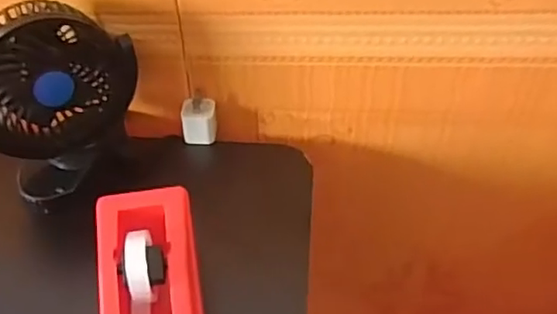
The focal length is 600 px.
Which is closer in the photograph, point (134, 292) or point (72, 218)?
point (134, 292)

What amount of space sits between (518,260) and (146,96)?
0.43m

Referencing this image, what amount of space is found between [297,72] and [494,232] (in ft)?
0.97

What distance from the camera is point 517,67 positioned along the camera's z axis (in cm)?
47.4

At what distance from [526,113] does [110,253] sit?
350 mm

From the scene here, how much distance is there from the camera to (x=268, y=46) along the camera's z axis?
0.47 metres

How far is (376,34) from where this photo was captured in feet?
1.49

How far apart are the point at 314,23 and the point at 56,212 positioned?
0.792ft

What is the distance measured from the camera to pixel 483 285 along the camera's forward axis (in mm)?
699

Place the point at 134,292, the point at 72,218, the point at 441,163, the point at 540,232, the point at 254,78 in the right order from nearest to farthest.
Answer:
the point at 134,292, the point at 72,218, the point at 254,78, the point at 441,163, the point at 540,232

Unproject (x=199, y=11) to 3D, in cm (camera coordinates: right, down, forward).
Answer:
(-6.0, -10.9, 44.8)

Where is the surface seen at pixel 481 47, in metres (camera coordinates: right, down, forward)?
(0.147, -0.080, 0.462)

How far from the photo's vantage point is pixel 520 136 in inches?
20.74

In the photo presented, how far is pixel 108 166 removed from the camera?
0.47 metres

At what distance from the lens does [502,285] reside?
702 mm

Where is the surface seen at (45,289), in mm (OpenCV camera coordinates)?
(-178, 101, 443)

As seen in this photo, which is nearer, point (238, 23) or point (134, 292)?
point (134, 292)

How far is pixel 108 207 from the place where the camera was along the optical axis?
371 mm

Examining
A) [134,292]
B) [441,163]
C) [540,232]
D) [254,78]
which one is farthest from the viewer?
[540,232]

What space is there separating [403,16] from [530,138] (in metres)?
0.17

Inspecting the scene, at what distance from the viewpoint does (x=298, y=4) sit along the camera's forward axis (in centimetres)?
43.8

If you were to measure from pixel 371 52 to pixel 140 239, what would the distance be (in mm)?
231
